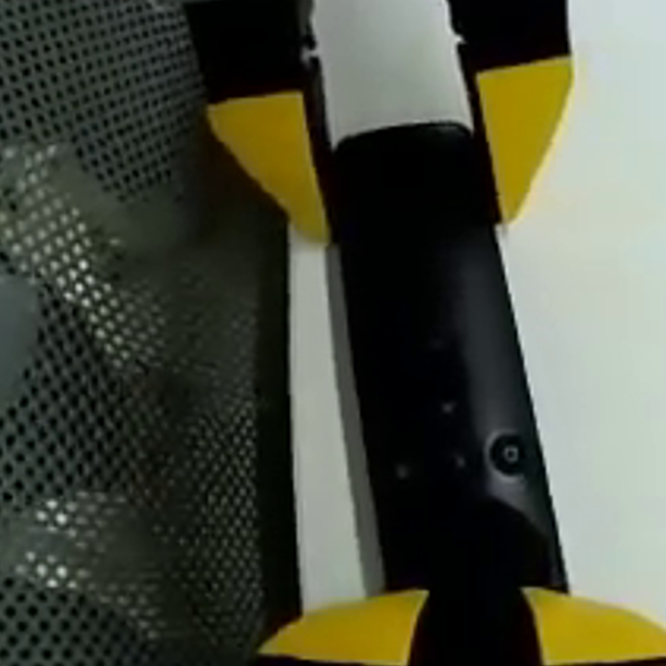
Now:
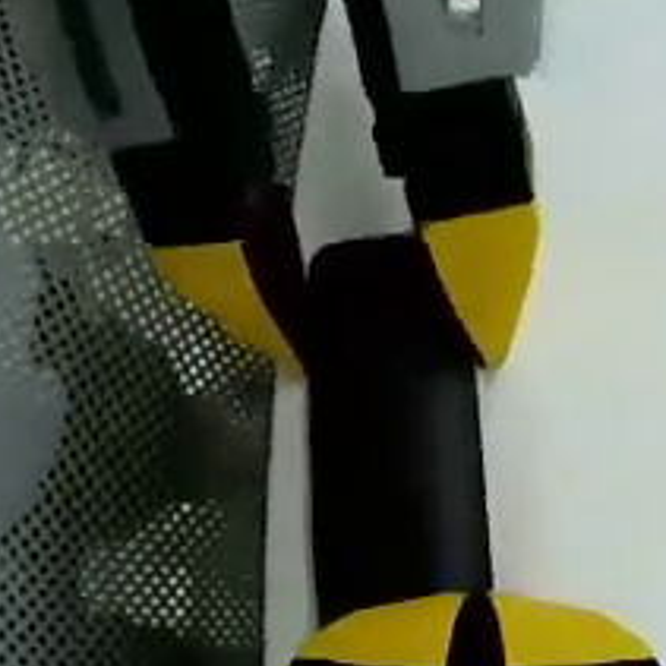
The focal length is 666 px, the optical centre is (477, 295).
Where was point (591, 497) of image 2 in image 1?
[592, 349]
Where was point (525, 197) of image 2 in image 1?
[565, 52]
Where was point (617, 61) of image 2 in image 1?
[571, 0]
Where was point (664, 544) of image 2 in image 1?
[662, 387]
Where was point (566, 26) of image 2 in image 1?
out of view
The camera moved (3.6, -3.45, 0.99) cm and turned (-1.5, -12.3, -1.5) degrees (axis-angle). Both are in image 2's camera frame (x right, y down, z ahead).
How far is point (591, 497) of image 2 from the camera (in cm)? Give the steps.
Match in image 1: (592, 349)
Lens distortion: too large to triangulate
Depth ≈ 14.1 cm
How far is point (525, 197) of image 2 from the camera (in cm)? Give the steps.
Match in image 1: (565, 52)
Lens distortion: too large to triangulate
Depth ≈ 10.8 cm
